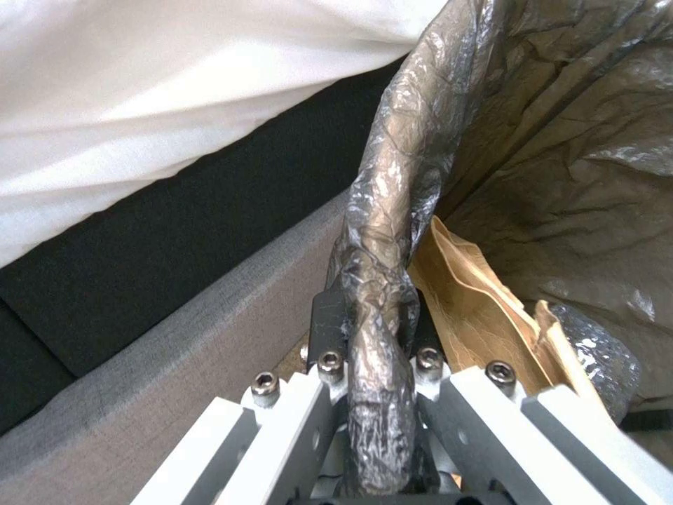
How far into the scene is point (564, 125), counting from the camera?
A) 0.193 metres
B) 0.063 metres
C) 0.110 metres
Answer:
A
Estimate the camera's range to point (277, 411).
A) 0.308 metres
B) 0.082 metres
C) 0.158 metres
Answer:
B
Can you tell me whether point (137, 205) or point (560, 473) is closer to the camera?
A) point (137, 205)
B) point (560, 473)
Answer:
B
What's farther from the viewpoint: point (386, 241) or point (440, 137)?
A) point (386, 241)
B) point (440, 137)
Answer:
B
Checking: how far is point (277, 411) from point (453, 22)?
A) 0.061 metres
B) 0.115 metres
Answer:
B
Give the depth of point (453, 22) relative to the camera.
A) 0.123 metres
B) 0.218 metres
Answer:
A
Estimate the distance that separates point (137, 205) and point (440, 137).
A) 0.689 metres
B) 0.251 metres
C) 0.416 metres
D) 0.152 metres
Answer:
B
